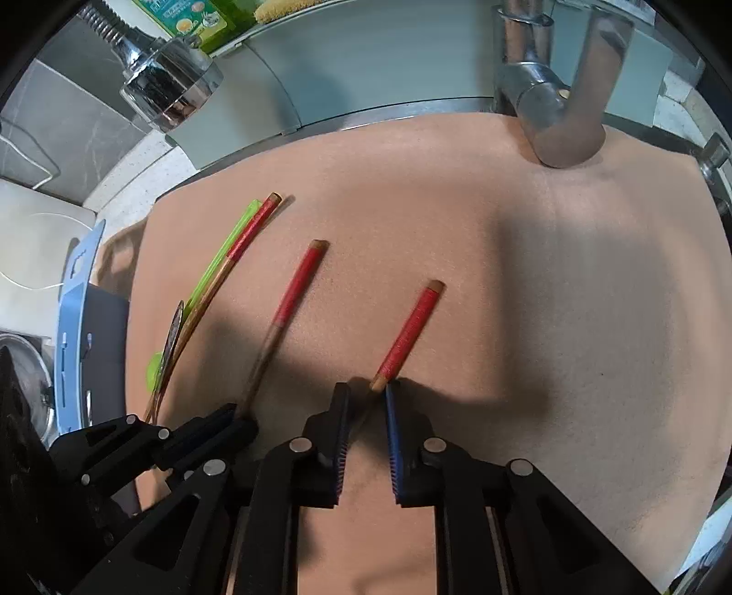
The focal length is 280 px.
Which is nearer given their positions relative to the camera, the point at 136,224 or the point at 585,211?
the point at 585,211

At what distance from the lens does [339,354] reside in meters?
0.132

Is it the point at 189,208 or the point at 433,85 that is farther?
the point at 189,208

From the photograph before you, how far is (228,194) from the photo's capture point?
0.178 metres

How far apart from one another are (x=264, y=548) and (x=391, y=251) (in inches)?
4.93

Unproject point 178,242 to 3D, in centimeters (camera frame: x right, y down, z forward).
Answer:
(-15.7, -6.3, 19.1)

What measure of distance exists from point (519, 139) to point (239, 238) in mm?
177

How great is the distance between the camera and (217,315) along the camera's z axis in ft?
0.525

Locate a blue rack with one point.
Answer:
(73, 320)

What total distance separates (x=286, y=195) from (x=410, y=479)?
0.163 meters

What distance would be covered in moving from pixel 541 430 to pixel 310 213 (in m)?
0.161

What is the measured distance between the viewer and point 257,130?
0.681 feet

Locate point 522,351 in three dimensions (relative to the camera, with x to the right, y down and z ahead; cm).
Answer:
(6.7, 1.4, 10.8)

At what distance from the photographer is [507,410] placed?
106mm

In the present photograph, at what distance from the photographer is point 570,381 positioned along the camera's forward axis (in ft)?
0.325

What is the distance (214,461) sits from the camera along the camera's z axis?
6.6cm

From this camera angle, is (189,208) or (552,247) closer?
(552,247)

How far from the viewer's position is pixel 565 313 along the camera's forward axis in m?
0.104
